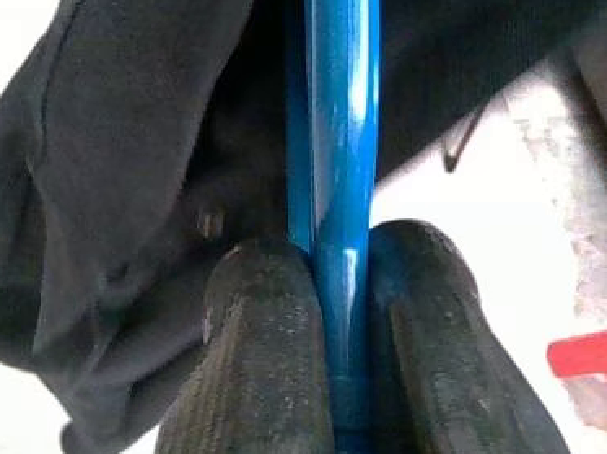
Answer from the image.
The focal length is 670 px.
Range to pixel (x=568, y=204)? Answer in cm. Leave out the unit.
130.1
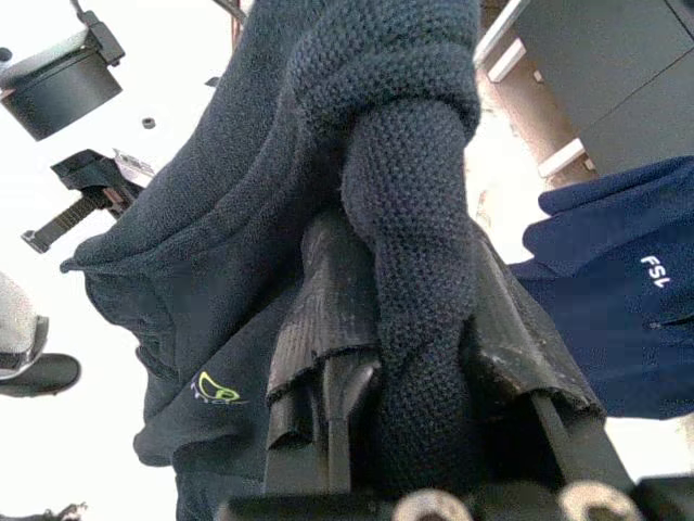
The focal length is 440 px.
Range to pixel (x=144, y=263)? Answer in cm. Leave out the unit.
14.1
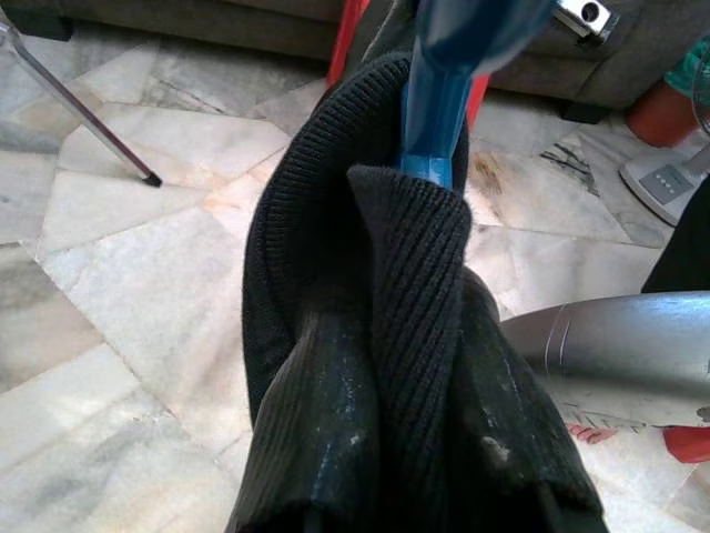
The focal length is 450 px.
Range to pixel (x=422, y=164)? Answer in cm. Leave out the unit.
7.5
